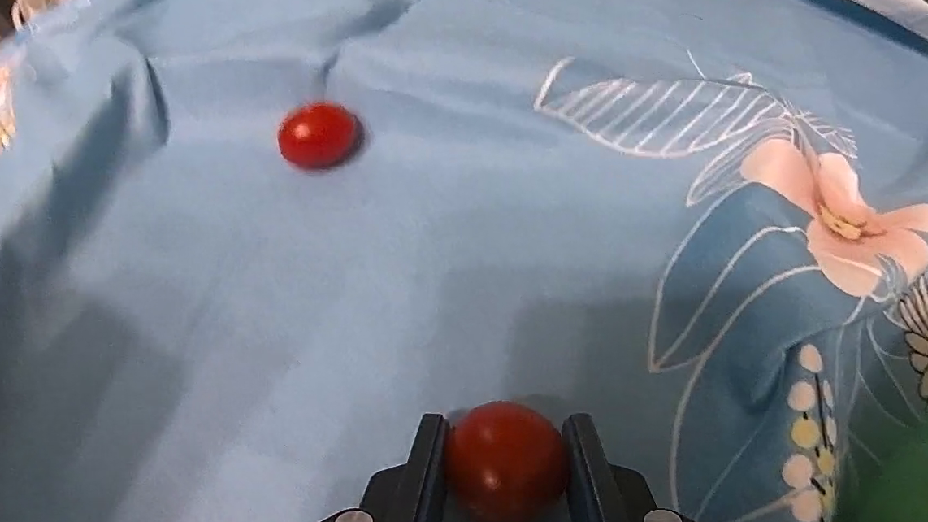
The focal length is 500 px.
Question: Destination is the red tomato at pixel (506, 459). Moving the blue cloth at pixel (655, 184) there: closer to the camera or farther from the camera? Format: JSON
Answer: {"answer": "closer"}

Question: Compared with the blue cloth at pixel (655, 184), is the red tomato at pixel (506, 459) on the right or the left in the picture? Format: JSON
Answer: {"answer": "left"}

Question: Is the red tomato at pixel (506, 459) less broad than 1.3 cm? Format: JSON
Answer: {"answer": false}

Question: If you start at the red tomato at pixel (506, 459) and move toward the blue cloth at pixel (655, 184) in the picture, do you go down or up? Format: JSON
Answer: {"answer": "up"}

